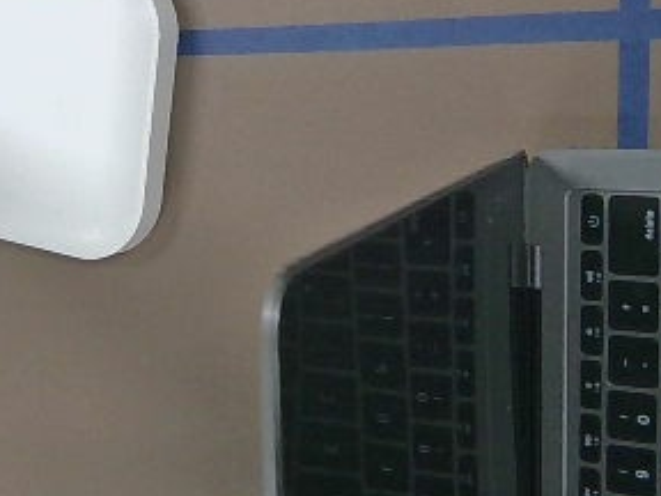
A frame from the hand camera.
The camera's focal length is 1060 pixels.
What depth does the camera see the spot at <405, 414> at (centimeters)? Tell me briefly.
The camera is 22.6 centimeters from the spot at <405, 414>.

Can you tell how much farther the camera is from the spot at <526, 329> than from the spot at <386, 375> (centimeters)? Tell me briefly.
About 14.7 centimeters.

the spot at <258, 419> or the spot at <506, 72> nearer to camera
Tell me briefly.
The closer one is the spot at <506, 72>.

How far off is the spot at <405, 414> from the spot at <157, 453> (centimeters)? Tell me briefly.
About 25.7 centimeters, straight-line.

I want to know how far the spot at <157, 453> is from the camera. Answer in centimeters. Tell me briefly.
It's 46.2 centimeters away.

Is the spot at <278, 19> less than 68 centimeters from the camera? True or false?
true

